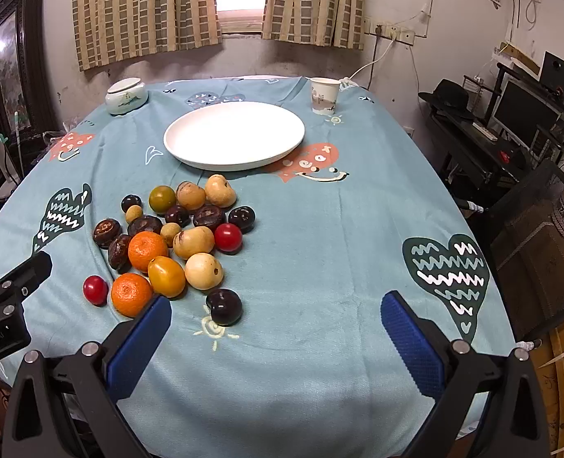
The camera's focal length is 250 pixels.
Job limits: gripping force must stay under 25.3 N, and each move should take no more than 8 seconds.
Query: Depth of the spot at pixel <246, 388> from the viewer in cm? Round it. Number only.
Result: 18
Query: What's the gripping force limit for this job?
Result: The gripping force must stay under 25.3 N.
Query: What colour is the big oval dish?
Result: The big oval dish is white.
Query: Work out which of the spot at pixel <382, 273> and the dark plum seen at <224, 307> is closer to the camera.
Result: dark plum seen at <224, 307>
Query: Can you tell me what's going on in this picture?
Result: A table with a blue-green cloth holds a group of round fruit-like items, an oval dish, a cup and a small pot, with dark gripper parts with blue pads reaching in from the bottom.
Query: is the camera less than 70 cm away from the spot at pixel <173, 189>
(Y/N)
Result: Y
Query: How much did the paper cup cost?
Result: I can't tell from the photo.
